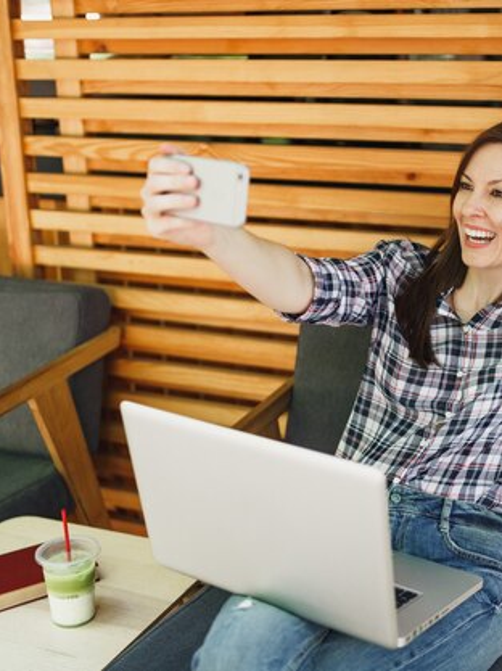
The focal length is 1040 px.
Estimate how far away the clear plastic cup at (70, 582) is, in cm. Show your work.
Opposite edges: (72, 537), (72, 628)
Physical size ≈ 14.4 cm
Apparent size = 628 − 537 = 91 px
Depth = focal length × physical size / apparent size = 1040 × 14.4 / 91 = 164.6 cm
